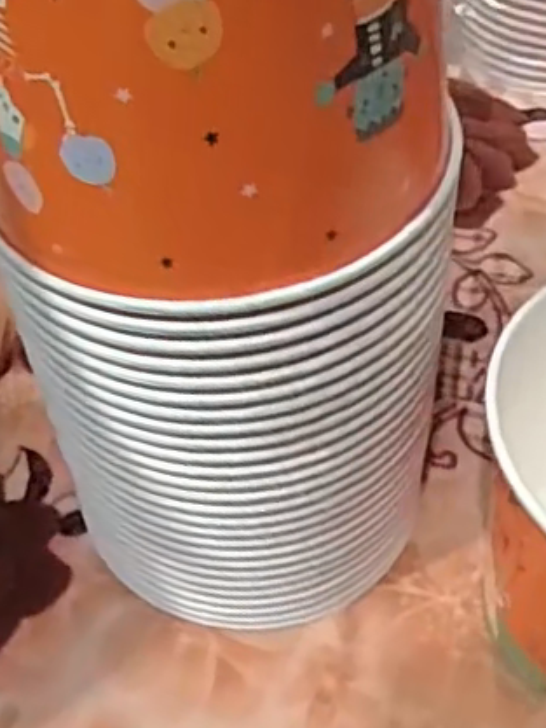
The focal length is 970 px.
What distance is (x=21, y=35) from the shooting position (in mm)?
240

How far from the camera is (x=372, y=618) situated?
427 millimetres

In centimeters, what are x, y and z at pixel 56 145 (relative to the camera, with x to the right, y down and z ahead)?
(-5.7, -5.6, 25.7)

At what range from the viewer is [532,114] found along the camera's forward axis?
0.67 metres

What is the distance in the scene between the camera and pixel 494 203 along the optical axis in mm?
616

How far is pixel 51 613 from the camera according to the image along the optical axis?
43.4 cm

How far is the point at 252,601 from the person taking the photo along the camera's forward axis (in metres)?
0.42

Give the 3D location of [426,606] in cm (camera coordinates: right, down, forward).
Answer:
(6.8, 10.9, 43.1)

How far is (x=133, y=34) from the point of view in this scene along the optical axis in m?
0.23

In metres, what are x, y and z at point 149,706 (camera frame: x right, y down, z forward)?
(-0.053, 0.146, 0.405)

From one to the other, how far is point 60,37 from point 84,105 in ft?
0.06

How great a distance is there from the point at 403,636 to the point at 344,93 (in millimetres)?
254

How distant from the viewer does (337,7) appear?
9.45 inches

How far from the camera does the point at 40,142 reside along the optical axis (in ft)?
0.85
